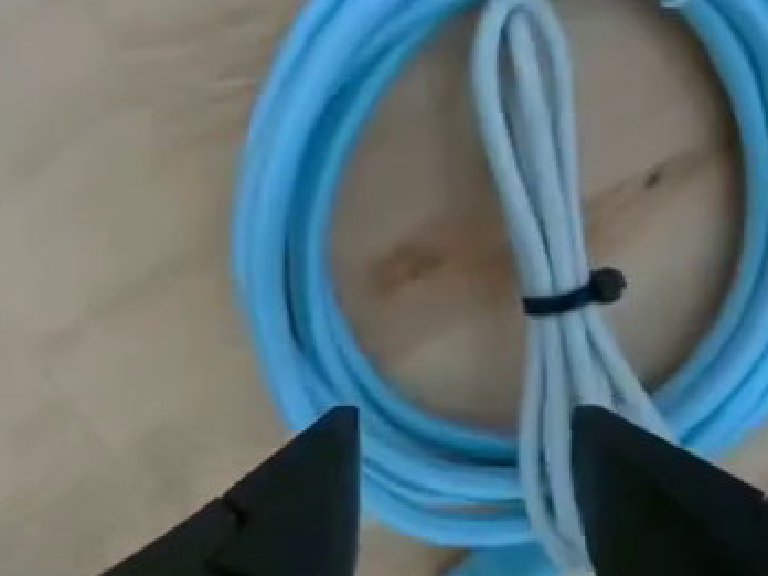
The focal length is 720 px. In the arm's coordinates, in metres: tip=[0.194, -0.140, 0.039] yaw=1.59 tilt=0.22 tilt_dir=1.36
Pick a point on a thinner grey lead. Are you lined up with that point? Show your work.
Thinner grey lead: at (552, 321)
Going straight down, the gripper lands at: (398, 310)
Offset right in the image ~ 0.025 m
Offset up in the image ~ 0.005 m
Image right, in the arm's axes = (cos(yaw), sin(yaw)) = (cos(1.59), sin(1.59)) = (-0.019, 1.000)
Image up, in the arm's axes = (-sin(yaw), cos(yaw)) = (-1.000, -0.019)
Move = offset right * image right + offset up * image up = 0.025 * (-0.019, 1.000) + 0.005 * (-1.000, -0.019) = (-0.005, 0.025) m
Target = tip + move = (0.194, -0.140) + (-0.005, 0.025) = (0.189, -0.115) m
Distance to move = sqrt((-0.005)**2 + 0.025**2) = 0.025 m
Lined up (within 0.02 m)? 0.025 >= 0.02, so no
